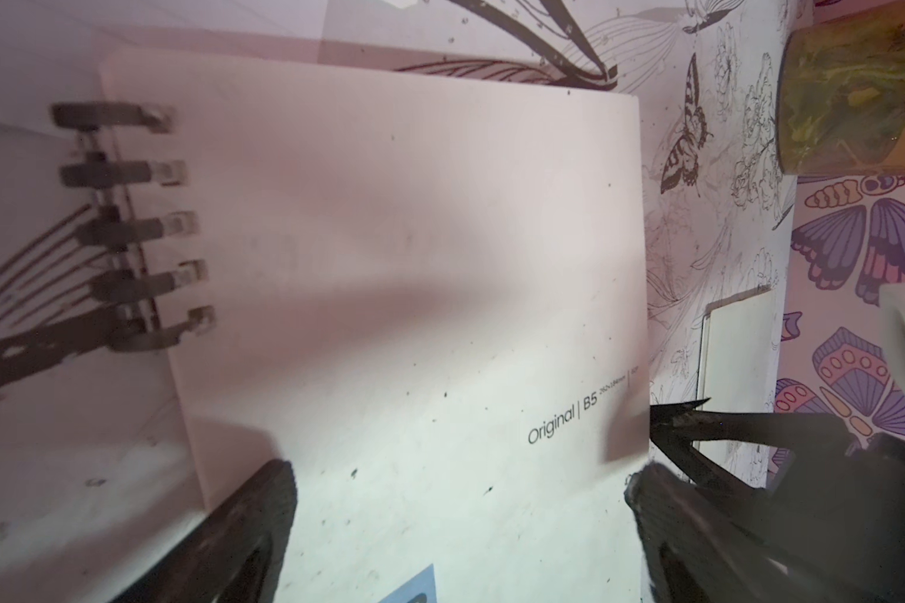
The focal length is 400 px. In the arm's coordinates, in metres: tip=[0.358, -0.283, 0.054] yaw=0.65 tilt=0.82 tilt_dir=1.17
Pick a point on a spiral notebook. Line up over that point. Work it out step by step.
Spiral notebook: pixel (387, 232)
Going straight down, the gripper lands at: (405, 438)
Offset right in the picture ~ -0.005 m
Offset up in the picture ~ 0.056 m
Picture right, in the arm's axes = (cos(yaw), sin(yaw)) = (cos(0.65), sin(0.65)) = (0.796, 0.605)
Picture up, in the arm's axes = (-sin(yaw), cos(yaw)) = (-0.605, 0.796)
Move = offset right * picture right + offset up * picture up = -0.005 * (0.796, 0.605) + 0.056 * (-0.605, 0.796) = (-0.038, 0.042) m
New position = tip + move = (0.358, -0.283) + (-0.038, 0.042) = (0.320, -0.241) m
Length of the move = sqrt((-0.038)**2 + 0.042**2) = 0.057 m
Lined up already (within 0.02 m)? 0.057 >= 0.02, so no
